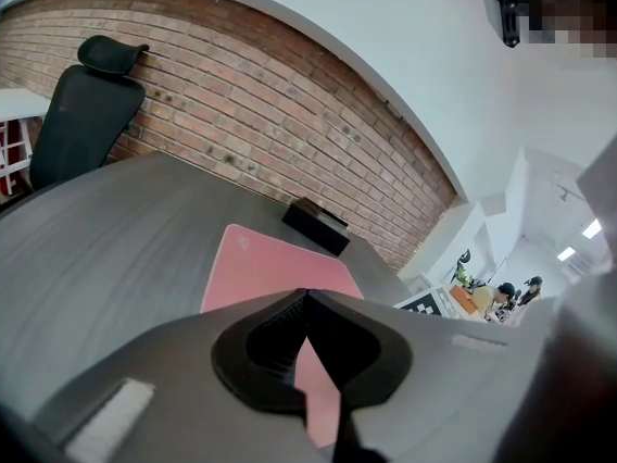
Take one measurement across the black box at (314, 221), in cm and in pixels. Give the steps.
Physical size: about 23.9 cm
Edge pixels: (290, 206), (347, 243)
Apparent size = sqrt((347 - 290)^2 + (243 - 206)^2) = 68 px
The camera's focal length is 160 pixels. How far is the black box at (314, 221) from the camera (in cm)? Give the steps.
Depth = focal length * physical size / apparent size = 160 * 23.9 / 68 = 56.2 cm
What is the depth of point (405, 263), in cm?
124.9
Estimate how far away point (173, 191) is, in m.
0.375
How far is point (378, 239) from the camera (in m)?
1.022
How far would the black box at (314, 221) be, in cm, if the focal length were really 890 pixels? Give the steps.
Depth = focal length * physical size / apparent size = 890 * 23.9 / 68 = 312.8 cm
